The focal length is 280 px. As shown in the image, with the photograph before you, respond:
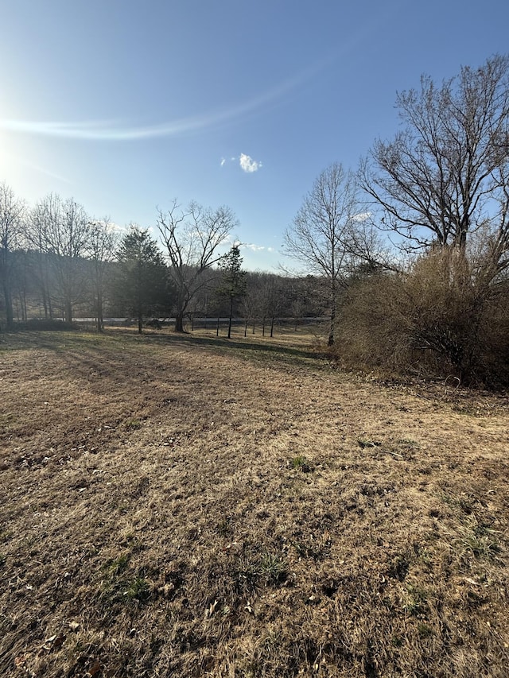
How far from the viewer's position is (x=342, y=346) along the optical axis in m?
12.6

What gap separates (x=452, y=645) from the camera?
5.62 feet

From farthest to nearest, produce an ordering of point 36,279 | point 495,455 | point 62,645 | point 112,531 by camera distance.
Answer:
point 36,279 → point 495,455 → point 112,531 → point 62,645

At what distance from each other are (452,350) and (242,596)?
8.71 metres

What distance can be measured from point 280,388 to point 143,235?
22392 mm

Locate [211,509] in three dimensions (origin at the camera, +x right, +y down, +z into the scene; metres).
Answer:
(-0.46, 1.82, 3.00)

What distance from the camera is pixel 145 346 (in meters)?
13.6

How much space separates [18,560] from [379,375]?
926cm

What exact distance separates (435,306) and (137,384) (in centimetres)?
851

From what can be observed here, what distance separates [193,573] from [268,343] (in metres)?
17.9

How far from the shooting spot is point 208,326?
42.0 meters

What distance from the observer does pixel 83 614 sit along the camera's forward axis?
1.95 meters

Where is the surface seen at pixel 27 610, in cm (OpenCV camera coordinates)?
(-159, 190, 198)

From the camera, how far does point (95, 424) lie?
16.5ft

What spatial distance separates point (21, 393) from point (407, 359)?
10.6 m

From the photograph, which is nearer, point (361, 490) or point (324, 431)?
point (361, 490)

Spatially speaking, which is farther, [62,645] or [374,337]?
[374,337]

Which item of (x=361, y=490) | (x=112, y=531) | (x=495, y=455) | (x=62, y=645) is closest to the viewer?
(x=62, y=645)

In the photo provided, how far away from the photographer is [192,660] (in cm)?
169

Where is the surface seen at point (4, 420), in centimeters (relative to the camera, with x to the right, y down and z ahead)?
(-438, 144, 496)

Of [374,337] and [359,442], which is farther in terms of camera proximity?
[374,337]

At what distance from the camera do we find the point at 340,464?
3836 mm

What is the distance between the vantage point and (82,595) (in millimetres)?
2086
